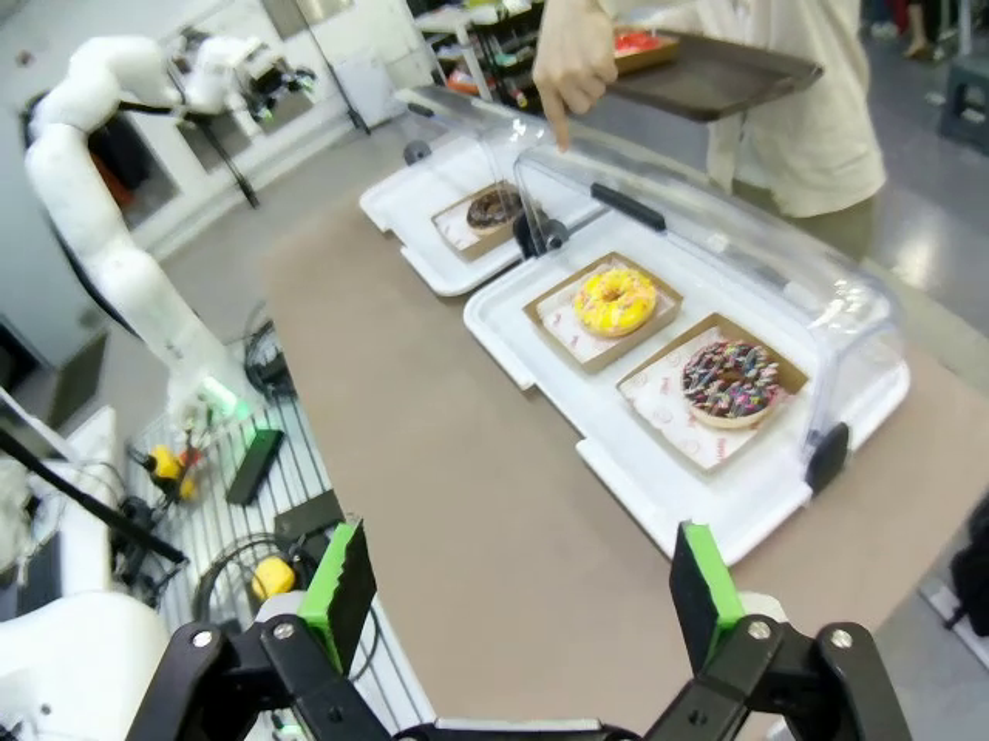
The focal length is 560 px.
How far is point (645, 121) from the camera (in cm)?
260.9
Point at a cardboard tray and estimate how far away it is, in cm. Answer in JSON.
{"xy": [623, 346], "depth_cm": 58.8}
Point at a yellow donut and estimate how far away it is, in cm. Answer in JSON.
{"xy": [615, 301], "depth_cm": 60.9}
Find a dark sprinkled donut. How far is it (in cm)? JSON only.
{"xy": [492, 209], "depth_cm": 83.1}
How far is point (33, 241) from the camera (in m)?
3.027
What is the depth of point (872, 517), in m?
0.396
